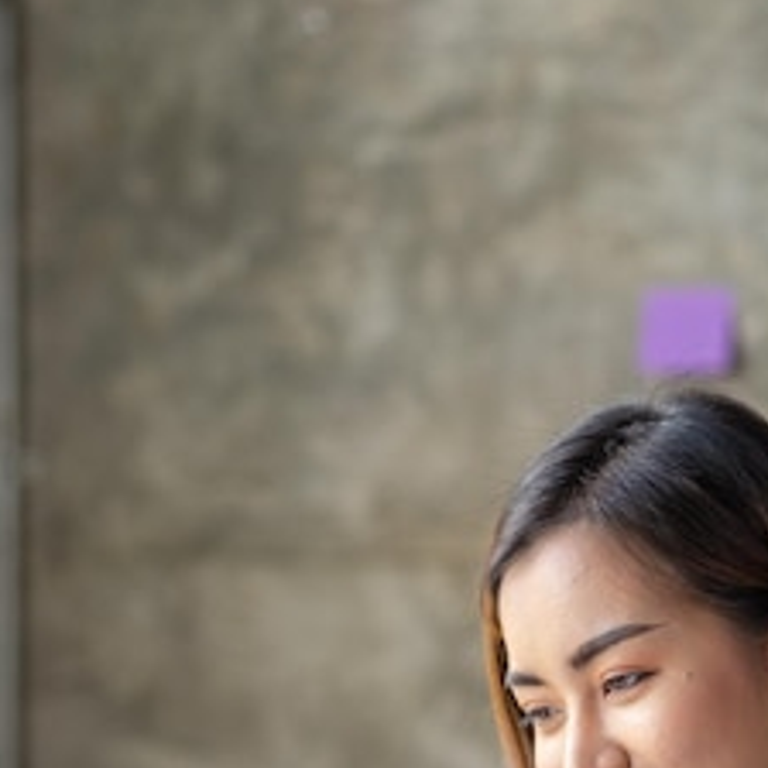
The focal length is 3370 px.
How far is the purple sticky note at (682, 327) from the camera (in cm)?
403.9
